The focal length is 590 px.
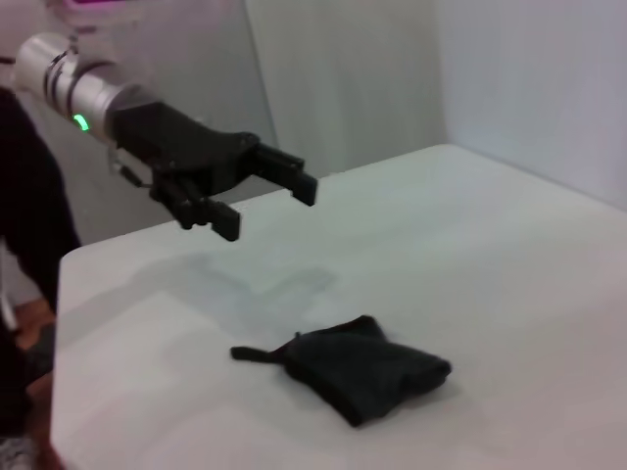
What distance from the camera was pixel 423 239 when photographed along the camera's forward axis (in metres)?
0.651

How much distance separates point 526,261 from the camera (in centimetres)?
57.6

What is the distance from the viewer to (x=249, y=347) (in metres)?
0.506

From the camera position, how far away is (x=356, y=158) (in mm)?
1600

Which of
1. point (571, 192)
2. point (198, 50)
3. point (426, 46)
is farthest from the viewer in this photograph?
point (198, 50)

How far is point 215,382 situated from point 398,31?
0.945 m

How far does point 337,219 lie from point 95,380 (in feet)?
1.101

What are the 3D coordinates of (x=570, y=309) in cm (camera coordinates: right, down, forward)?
(20.8, 6.0, 49.8)

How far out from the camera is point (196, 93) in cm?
210.6

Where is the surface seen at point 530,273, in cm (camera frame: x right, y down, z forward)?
(19.6, 3.4, 55.5)

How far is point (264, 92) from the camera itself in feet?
7.133

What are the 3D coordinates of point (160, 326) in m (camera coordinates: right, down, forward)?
(-0.154, 0.086, 0.574)

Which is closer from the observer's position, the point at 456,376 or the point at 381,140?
the point at 456,376

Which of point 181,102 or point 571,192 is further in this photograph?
point 181,102

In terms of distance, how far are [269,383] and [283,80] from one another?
160.4cm

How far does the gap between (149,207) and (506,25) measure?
1689mm

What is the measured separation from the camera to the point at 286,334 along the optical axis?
0.528 metres

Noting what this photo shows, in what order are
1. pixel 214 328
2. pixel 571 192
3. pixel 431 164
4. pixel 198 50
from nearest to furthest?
pixel 214 328 → pixel 571 192 → pixel 431 164 → pixel 198 50

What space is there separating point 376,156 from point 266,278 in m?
0.915

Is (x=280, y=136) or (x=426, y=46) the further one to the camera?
(x=280, y=136)

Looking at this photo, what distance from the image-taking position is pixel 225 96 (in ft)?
7.015

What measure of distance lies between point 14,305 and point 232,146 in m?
2.124

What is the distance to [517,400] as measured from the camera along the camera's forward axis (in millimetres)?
413
